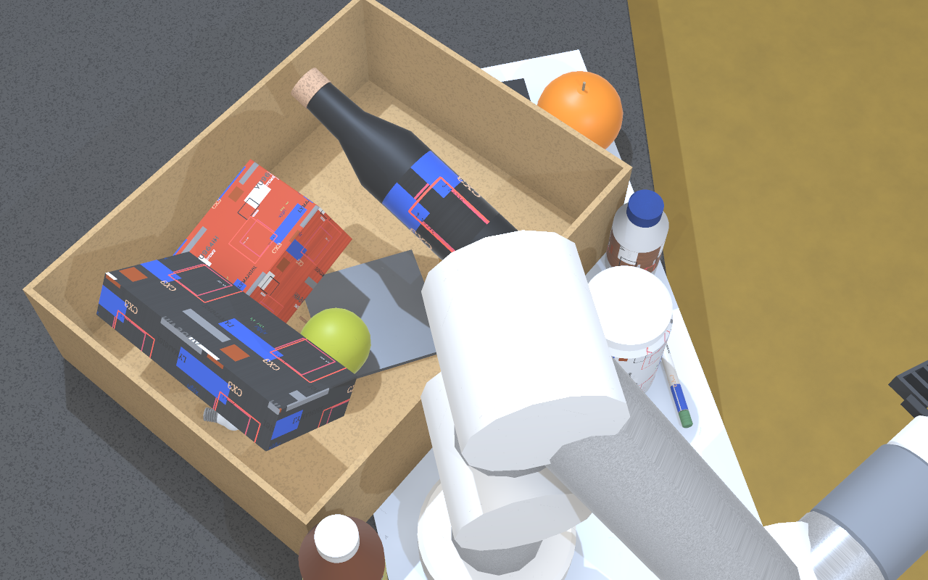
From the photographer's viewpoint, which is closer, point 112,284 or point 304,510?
point 112,284

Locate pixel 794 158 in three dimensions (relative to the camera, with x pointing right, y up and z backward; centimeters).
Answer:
(56.0, 22.3, -212.4)

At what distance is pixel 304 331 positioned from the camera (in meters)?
1.034

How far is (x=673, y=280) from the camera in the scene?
6.573 ft

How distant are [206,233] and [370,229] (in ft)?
0.561

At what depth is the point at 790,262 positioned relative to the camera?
2.024 meters

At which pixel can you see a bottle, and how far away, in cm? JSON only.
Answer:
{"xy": [638, 233], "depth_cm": 106.2}

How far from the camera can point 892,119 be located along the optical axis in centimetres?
216.7

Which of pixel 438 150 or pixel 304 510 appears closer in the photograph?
pixel 304 510

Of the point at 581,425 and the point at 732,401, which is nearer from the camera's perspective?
the point at 581,425

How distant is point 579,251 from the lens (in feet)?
3.494

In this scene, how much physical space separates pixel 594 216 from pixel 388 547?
12.48 inches

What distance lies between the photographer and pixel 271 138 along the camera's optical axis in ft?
3.754

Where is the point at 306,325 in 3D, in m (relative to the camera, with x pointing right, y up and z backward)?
(-0.131, -0.029, -1.039)

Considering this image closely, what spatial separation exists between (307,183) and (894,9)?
151.1 cm

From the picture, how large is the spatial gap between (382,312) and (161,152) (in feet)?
0.914

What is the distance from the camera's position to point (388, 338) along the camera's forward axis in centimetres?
108.9

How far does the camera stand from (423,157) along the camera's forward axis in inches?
39.45
